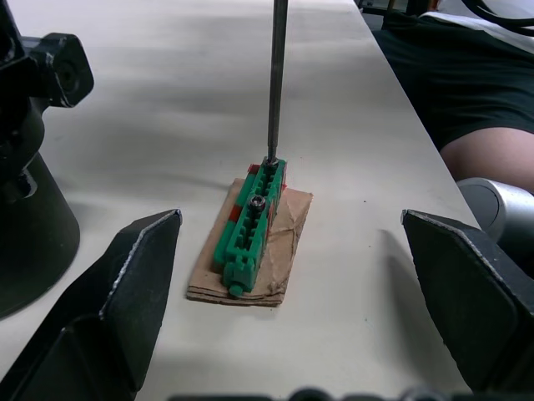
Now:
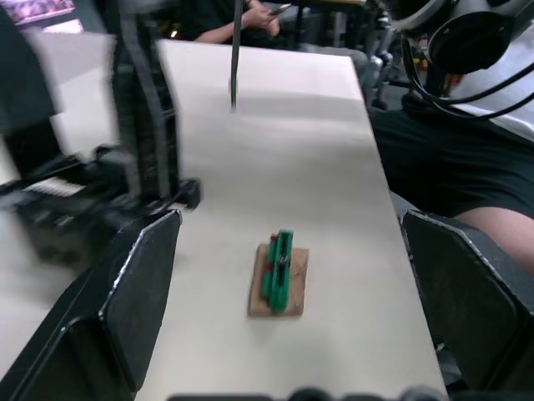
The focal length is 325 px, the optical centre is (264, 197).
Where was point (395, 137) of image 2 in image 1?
hidden
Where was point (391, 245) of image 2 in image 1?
[432, 171]
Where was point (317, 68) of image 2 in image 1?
out of view
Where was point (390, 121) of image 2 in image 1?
hidden
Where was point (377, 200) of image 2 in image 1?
[397, 110]
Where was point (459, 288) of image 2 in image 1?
on the gripper
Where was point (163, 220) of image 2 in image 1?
on the gripper
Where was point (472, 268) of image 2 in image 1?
on the gripper
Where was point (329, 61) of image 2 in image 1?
out of view
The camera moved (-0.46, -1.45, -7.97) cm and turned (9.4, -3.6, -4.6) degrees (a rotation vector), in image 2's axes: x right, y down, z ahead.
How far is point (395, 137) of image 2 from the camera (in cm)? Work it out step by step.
In image 1: hidden, so can't triangulate
Depth by eye ≈ 86.2 cm
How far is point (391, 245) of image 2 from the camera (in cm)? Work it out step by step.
In image 1: (432, 171)
Lens distortion: small
Corrected for the turn = (432, 171) rotated by (-9.4, 3.6, 4.6) degrees = (459, 239)
Disparity in x = 459 - 391 = 68 px
Pixels from centre = 459 - 264 = 195 px
Depth = (focal length · move right - pixels from centre · move ahead) / disparity = (325 · (-0.46) - 195 · (-7.97)) / 68 = (-149.5 - (-1554.15)) / 68 = 1404.65 / 68 = 20.7 cm
